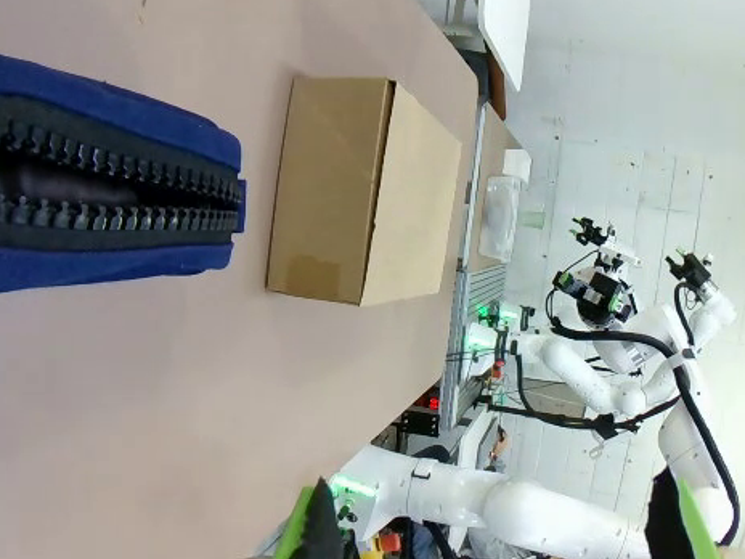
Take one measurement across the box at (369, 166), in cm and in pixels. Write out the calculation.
Physical span ~ 17.6 cm
Edge pixels: (351, 302), (381, 79)
Apparent span = sqrt((381 - 351)**2 + (302 - 79)**2) = 225 px
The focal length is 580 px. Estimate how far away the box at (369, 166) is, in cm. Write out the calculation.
Depth = focal length * physical span / apparent span = 580 * 17.6 / 225 = 45.4 cm
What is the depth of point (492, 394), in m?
2.625
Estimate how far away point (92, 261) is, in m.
0.171
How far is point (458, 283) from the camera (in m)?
1.897
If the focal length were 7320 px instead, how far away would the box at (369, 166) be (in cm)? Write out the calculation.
Depth = focal length * physical span / apparent span = 7320 * 17.6 / 225 = 572.6 cm
